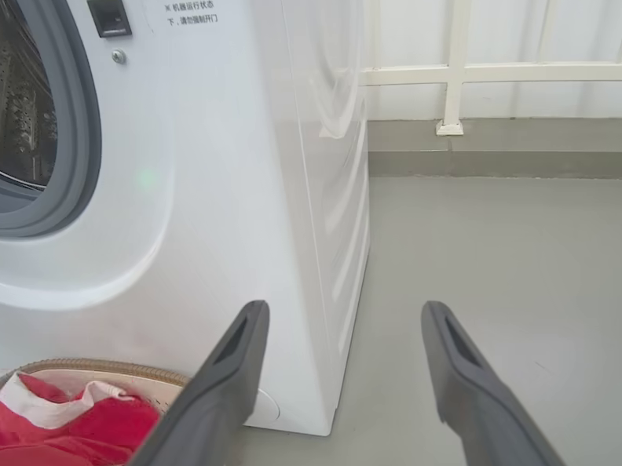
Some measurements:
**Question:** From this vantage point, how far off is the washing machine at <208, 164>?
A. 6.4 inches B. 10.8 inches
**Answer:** B

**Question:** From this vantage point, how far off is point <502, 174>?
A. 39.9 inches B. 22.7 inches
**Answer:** A

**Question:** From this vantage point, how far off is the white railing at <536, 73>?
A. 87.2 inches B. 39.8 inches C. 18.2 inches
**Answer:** B

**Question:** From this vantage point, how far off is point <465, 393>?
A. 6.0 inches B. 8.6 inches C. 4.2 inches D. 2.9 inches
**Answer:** D

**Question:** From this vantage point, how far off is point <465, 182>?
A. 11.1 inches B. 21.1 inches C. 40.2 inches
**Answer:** C

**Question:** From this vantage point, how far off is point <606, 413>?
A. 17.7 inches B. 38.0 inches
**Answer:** A

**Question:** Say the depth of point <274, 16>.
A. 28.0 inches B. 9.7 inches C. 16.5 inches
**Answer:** B

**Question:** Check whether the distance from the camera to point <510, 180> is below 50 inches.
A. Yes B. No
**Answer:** A

